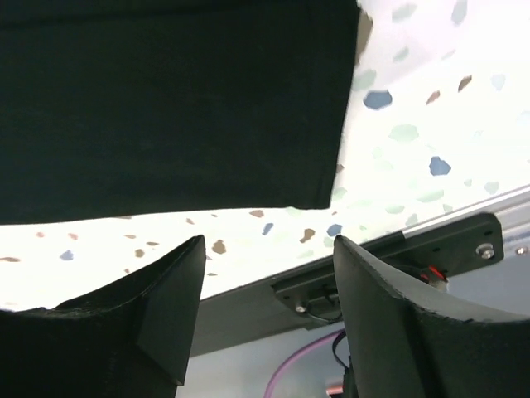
gripper has to go right for the black cloth at pixel [155, 105]? Yes or no?
No.
how far in front of the tool tip is the black cloth at pixel [155, 105], along the approach
Answer in metres.
0.070 m.
